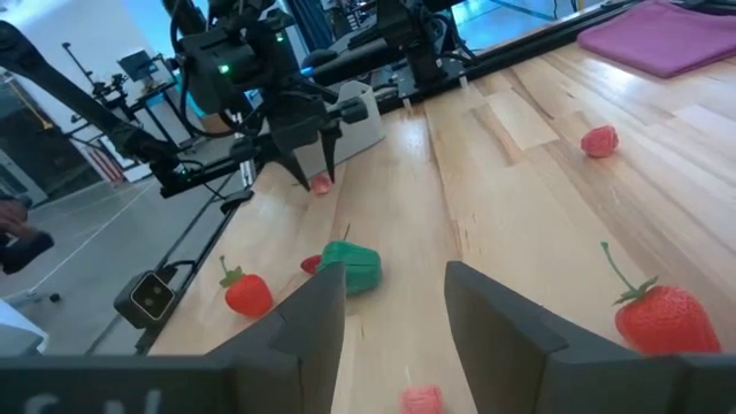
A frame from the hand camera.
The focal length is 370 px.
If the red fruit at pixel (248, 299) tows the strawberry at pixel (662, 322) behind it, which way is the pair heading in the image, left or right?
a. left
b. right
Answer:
a.
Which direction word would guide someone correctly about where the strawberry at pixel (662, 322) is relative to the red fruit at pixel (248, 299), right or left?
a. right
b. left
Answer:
a.
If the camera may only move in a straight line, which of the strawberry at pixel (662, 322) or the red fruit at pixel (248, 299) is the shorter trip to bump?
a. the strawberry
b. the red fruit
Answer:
a.
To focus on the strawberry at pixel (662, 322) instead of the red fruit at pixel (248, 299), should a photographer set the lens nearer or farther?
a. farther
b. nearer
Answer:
b.
